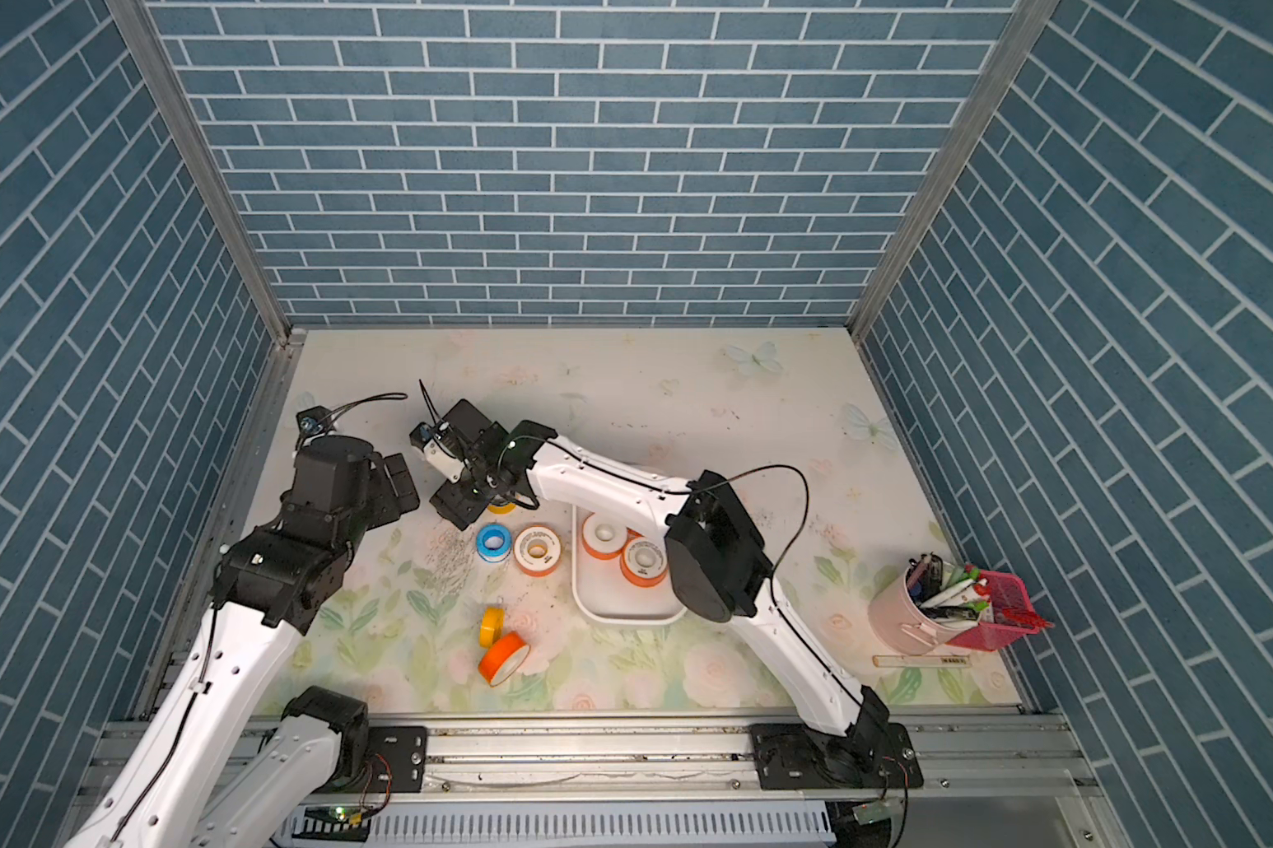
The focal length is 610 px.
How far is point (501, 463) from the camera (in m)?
0.674
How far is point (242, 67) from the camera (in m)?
0.876
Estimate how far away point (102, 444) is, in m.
0.767
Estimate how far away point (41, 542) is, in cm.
67.4
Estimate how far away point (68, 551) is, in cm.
71.1
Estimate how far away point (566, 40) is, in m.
0.848
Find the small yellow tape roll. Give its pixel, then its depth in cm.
(491, 625), 81.5 cm
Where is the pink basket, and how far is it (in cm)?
(1011, 612), 80.0 cm
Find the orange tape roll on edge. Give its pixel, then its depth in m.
(505, 656), 0.770 m
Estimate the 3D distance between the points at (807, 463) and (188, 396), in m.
1.027
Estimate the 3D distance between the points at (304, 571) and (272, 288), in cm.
85.1
